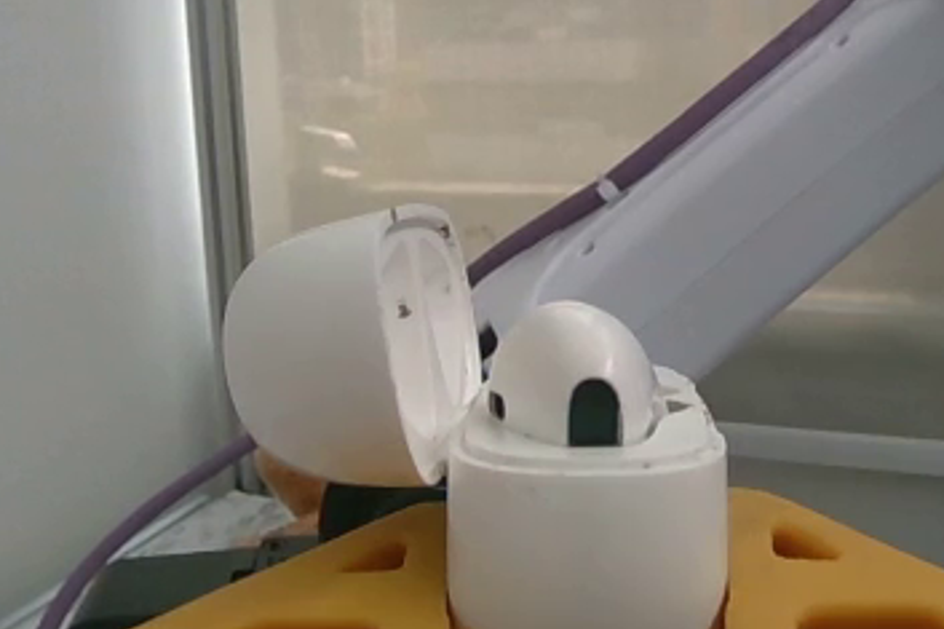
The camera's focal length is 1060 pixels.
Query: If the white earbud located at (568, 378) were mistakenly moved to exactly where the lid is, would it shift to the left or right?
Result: Left
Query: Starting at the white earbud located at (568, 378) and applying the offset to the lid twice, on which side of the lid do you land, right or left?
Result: Left
